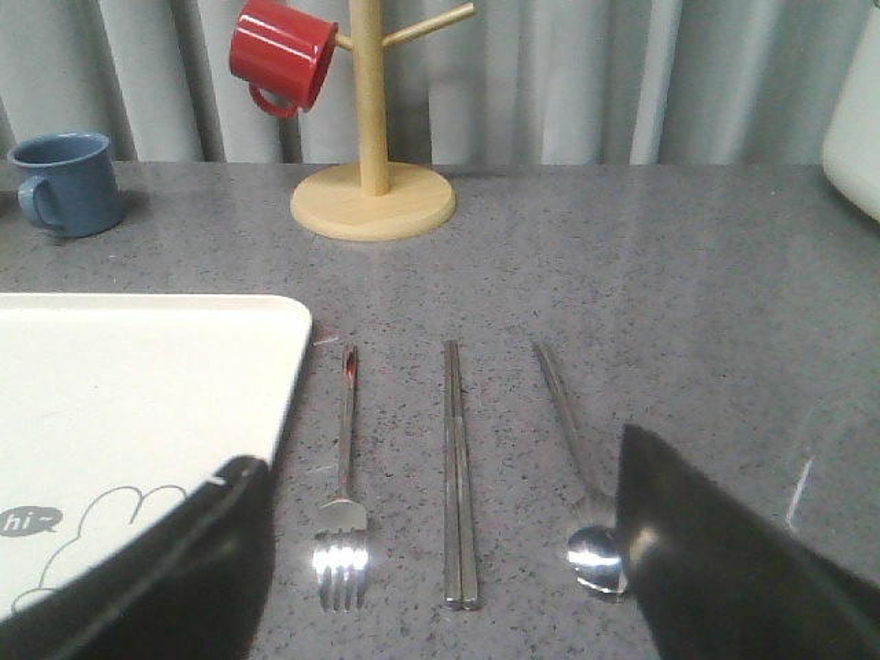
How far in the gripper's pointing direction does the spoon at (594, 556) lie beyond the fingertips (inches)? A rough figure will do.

Approx. 6 in

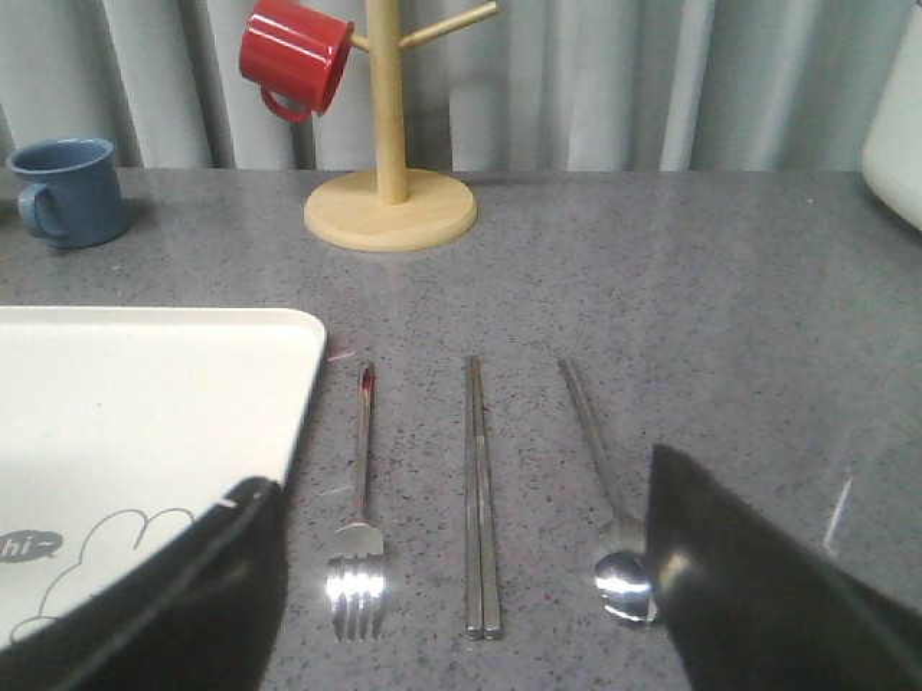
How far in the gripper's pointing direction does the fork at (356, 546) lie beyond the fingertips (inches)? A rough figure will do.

Approx. 7 in

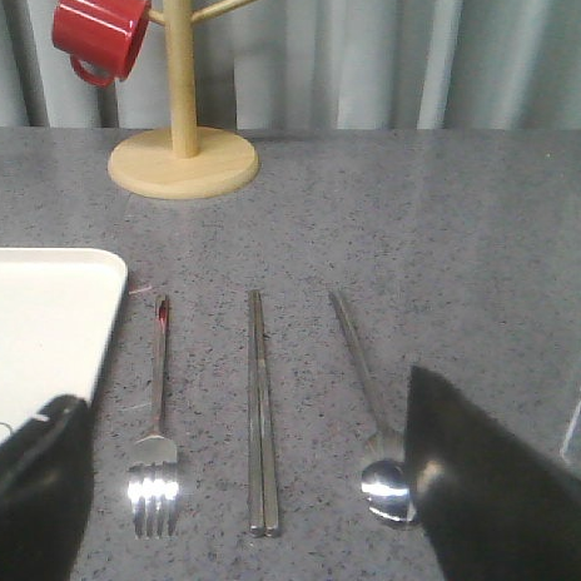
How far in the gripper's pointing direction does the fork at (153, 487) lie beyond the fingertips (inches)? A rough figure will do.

Approx. 6 in

